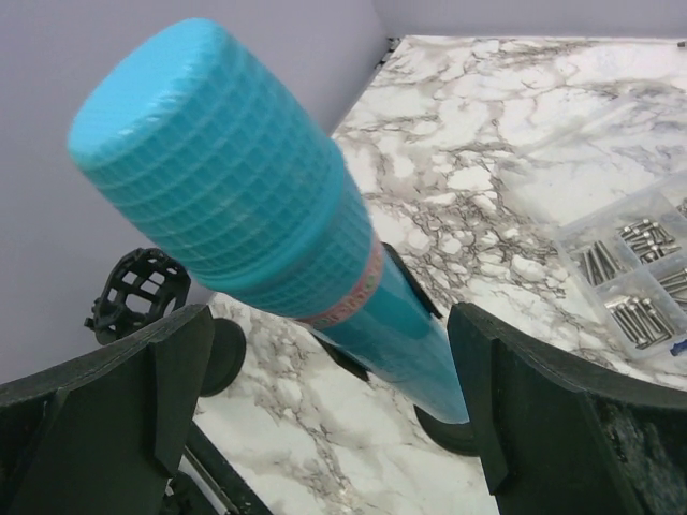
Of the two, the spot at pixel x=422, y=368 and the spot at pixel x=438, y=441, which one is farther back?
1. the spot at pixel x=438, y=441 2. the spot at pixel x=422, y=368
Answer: 1
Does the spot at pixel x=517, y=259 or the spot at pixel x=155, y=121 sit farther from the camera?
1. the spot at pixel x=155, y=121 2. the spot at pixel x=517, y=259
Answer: 2
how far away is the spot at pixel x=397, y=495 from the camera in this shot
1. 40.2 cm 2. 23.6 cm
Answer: 1
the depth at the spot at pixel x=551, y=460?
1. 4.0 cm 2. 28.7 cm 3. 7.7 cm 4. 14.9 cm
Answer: 3
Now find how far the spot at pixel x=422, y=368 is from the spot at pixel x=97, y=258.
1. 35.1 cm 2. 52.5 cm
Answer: 2
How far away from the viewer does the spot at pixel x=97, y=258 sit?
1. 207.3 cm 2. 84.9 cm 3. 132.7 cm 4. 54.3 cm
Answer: 4
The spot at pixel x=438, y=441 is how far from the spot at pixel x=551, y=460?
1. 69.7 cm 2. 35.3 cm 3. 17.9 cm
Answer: 2
